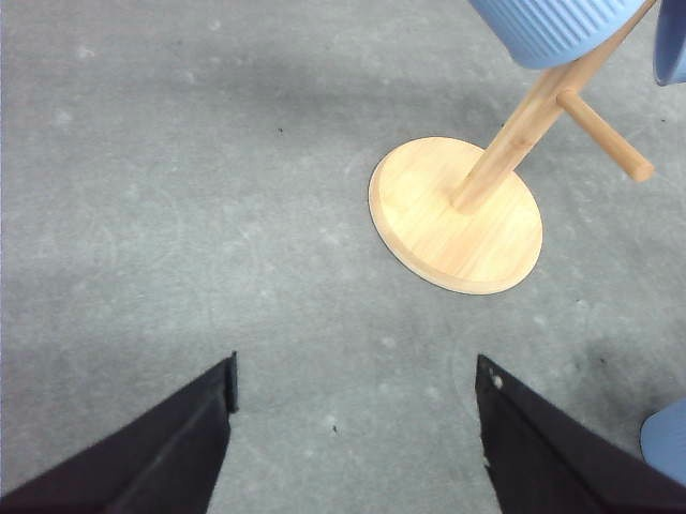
* **point column 401, row 467 distance to camera:** 30.1 centimetres
* **point column 233, row 23 distance to camera:** 46.6 centimetres
* **point column 635, row 377 distance to camera:** 38.0 centimetres
